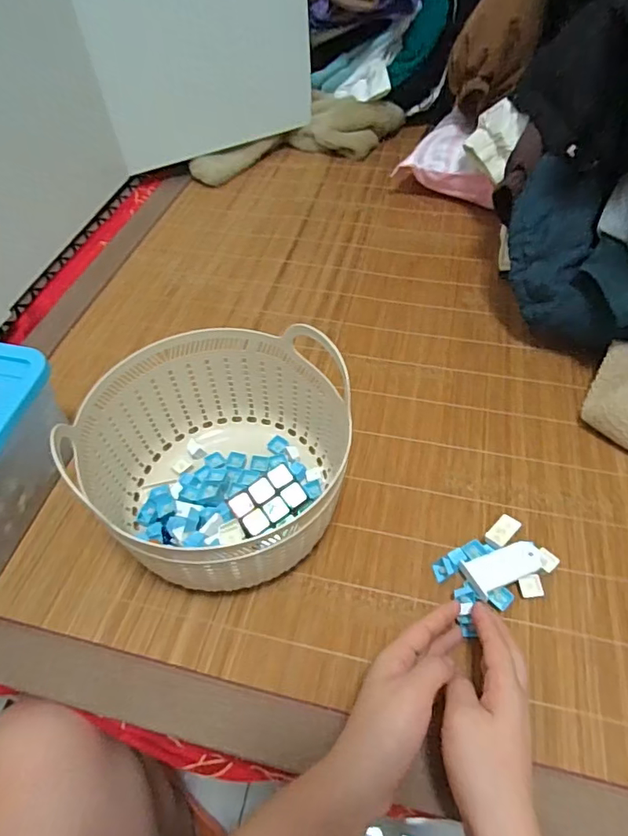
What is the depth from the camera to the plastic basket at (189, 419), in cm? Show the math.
Opposite edges: (50, 453), (350, 453)
True span parallel to the image plane ≈ 27.8 cm
Apparent span = 350 − 50 = 300 px
Focal length ≈ 510 px
Depth = focal length × true span / apparent span = 510 × 27.8 / 300 = 47.3 cm
